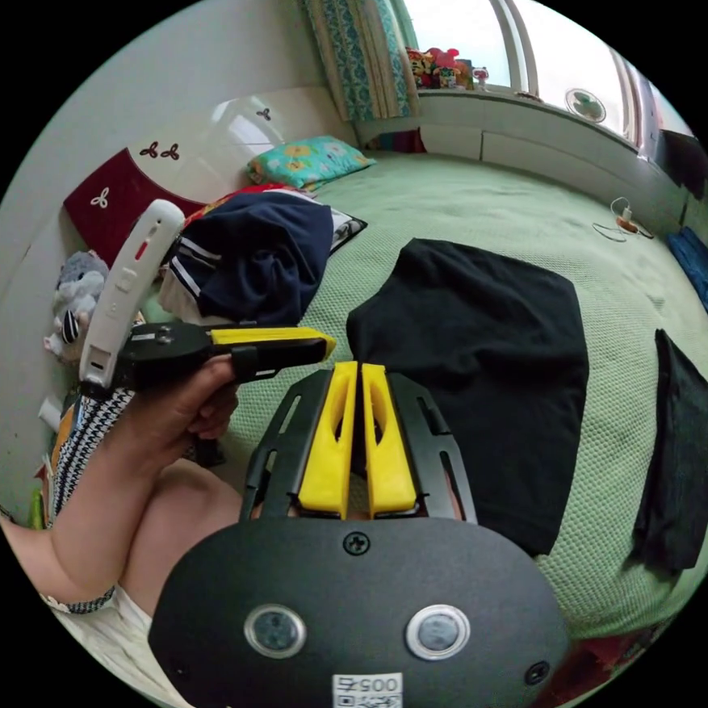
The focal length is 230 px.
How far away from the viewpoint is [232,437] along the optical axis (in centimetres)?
27.8

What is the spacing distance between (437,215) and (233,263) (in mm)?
455

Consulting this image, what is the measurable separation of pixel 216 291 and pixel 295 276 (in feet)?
0.439

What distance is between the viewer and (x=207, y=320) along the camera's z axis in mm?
345

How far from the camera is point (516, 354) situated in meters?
0.206

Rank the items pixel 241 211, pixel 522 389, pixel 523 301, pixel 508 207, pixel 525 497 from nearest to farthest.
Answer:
pixel 525 497
pixel 522 389
pixel 523 301
pixel 241 211
pixel 508 207

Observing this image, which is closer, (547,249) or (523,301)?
(523,301)

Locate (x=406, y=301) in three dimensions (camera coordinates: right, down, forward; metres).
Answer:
(0.072, -0.074, 0.304)

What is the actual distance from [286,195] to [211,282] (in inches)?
10.37

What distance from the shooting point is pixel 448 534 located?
0.042 metres

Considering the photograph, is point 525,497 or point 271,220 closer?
point 525,497

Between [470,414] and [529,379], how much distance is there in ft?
0.262

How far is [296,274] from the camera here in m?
0.352

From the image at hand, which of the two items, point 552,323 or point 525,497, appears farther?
point 552,323

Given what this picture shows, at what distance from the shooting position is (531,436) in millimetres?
167

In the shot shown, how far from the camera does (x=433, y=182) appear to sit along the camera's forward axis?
25.42 inches

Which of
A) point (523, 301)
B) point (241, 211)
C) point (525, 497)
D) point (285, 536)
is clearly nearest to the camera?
point (285, 536)

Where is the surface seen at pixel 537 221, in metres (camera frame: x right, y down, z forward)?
(0.481, -0.367, 0.420)

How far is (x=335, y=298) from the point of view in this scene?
1.175ft

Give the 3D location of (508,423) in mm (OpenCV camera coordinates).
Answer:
(151, 66, 182)

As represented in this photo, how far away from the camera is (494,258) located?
1.001ft

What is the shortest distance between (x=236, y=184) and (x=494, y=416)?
124.7cm

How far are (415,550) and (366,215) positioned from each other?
63.5cm
